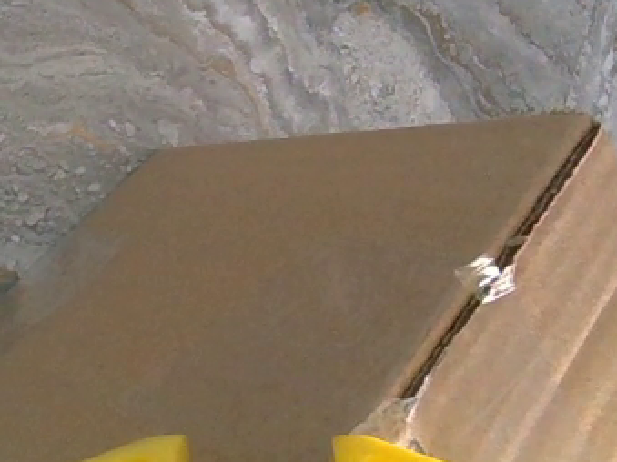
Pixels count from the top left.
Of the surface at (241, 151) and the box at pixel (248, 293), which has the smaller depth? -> the box at pixel (248, 293)
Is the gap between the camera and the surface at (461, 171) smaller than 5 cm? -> nope
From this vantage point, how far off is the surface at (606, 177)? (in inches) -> 5.0 in
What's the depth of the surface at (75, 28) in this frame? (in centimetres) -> 22.8 cm
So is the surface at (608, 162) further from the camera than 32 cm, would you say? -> nope
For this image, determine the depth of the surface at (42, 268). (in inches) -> 8.7 in
